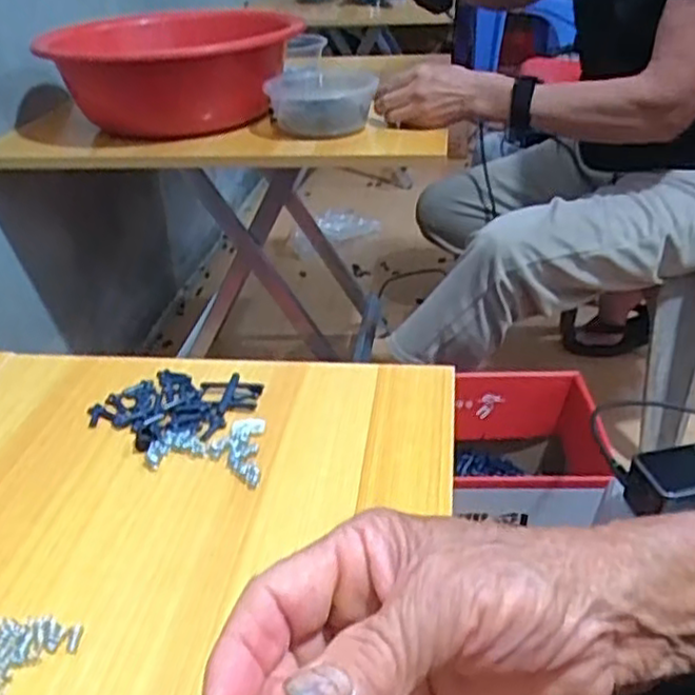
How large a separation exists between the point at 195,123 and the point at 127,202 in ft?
1.27

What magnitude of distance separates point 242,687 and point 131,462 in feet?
0.72

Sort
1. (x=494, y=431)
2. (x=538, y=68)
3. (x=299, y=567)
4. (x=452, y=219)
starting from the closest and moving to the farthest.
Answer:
(x=299, y=567)
(x=494, y=431)
(x=452, y=219)
(x=538, y=68)

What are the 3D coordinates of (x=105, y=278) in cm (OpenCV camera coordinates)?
(-42.5, -12.1, 129.3)

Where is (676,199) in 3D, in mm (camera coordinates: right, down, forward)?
(403, -181, 901)

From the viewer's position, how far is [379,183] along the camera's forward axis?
2.12m

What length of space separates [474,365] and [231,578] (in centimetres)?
69.3

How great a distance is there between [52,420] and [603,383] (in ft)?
3.78

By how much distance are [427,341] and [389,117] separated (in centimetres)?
28.7

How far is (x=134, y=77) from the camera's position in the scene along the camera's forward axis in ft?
2.89

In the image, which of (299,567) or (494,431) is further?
(494,431)

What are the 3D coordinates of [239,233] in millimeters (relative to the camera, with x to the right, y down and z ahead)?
(-161, -171, 1099)

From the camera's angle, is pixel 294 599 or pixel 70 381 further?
pixel 70 381

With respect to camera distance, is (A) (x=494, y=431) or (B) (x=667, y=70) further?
(A) (x=494, y=431)

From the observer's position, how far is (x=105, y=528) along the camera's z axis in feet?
1.18

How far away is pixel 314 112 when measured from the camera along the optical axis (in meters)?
0.90

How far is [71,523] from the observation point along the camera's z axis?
0.36 m

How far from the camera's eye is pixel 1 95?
99.2cm

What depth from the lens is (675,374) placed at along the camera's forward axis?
101.7 centimetres

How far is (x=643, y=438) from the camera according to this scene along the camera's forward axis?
1.15 m

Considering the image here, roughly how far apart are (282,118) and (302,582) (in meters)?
0.78

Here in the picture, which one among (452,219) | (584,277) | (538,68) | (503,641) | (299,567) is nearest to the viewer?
(503,641)

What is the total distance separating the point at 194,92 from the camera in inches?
36.25
